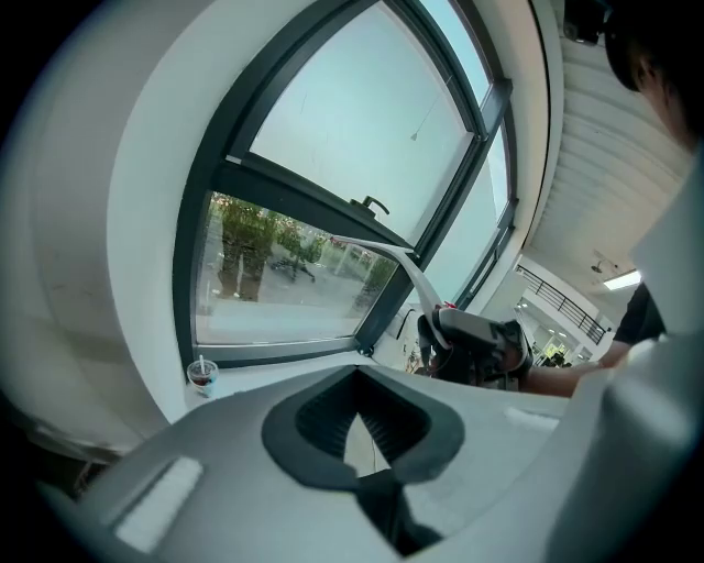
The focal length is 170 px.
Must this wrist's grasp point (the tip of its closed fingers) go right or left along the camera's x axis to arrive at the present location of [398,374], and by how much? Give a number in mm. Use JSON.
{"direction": "right", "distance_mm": 19}

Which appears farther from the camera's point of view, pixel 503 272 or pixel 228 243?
pixel 503 272

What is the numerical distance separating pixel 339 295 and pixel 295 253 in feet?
1.10

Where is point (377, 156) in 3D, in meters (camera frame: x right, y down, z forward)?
(0.084, -0.444, 0.508)

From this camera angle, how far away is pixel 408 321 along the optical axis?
0.99 m

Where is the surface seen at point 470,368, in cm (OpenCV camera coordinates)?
(14.0, 10.7, 16.1)

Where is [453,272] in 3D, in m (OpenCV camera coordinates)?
(1.014, -0.085, 1.538)

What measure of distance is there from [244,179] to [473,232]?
1.78 meters

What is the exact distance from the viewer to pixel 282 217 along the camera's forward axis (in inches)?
19.41

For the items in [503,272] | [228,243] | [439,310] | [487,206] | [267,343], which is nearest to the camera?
[439,310]

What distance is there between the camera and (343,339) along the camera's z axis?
1013mm

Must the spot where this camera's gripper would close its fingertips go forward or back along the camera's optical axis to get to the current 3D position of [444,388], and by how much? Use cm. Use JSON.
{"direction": "back", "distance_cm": 4.0}

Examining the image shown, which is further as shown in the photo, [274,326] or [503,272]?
[503,272]

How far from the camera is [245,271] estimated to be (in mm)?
510

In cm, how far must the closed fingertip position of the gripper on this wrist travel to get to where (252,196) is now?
42.6

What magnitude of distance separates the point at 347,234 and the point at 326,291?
32.1 centimetres

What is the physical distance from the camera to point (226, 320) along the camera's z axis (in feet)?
1.78

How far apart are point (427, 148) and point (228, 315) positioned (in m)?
1.09

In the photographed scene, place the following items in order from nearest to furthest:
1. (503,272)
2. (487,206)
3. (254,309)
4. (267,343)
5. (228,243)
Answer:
(228,243) < (254,309) < (267,343) < (487,206) < (503,272)

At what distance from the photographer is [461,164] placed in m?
0.69

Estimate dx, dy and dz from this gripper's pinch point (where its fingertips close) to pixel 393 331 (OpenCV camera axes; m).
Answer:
(0.238, 0.269, 0.891)

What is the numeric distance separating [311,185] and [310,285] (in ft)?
1.37

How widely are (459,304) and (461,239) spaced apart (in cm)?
126.2

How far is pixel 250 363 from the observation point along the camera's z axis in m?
0.58

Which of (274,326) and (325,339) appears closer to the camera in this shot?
(274,326)

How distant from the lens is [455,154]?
0.69 meters

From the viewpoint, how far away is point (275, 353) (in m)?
0.67
